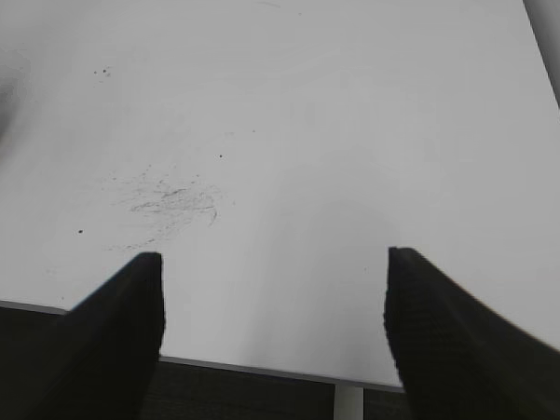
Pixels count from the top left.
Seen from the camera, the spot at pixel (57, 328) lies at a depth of 3.3 inches.
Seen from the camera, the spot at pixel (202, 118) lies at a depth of 18.1 inches.
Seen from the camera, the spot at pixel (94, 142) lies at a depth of 17.2 inches.
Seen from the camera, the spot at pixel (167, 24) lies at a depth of 21.2 inches.
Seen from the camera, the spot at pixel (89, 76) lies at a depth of 19.1 inches.
